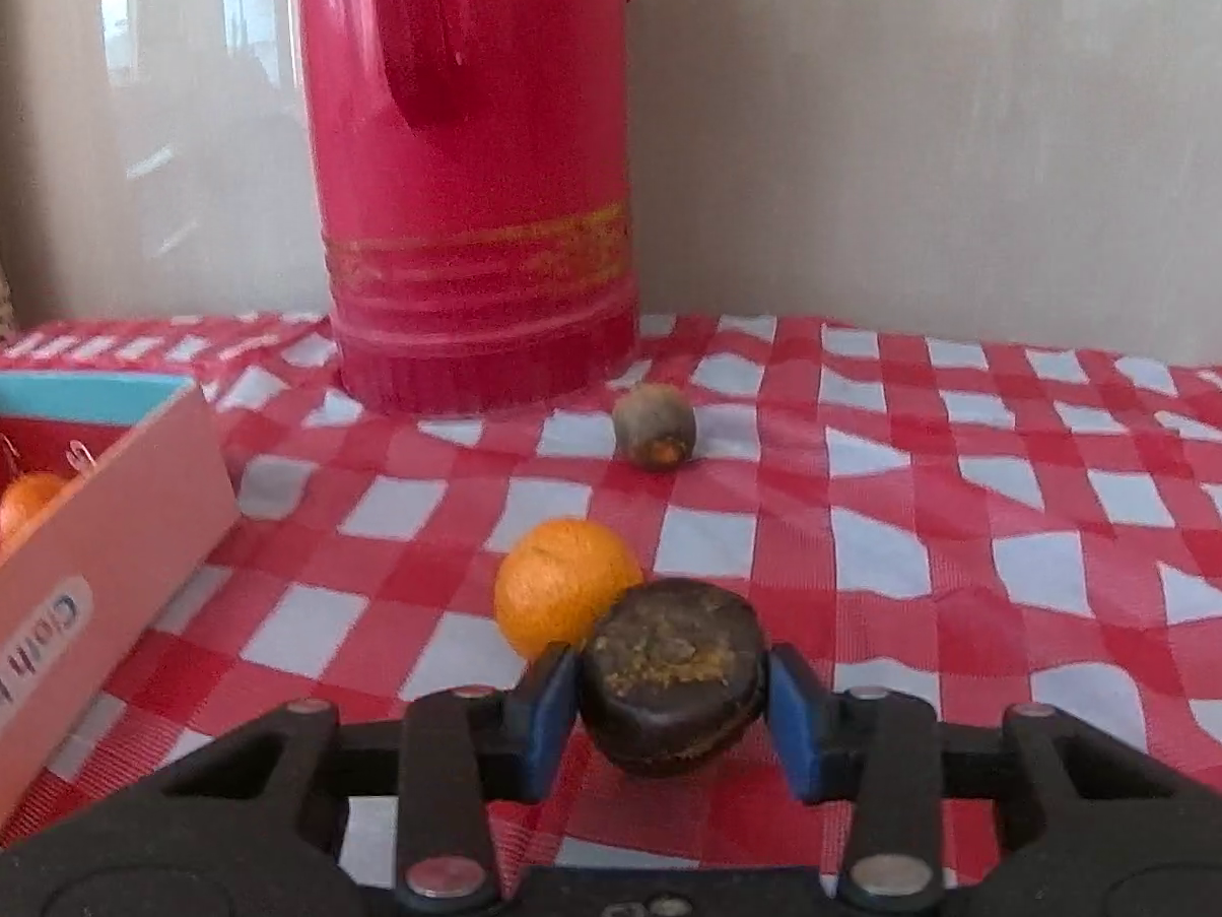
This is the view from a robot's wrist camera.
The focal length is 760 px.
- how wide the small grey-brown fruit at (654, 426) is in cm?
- 2.9 cm, roughly.
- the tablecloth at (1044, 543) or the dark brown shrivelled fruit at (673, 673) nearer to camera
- It looks like the dark brown shrivelled fruit is nearer.
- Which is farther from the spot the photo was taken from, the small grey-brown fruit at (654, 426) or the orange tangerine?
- The small grey-brown fruit is farther.
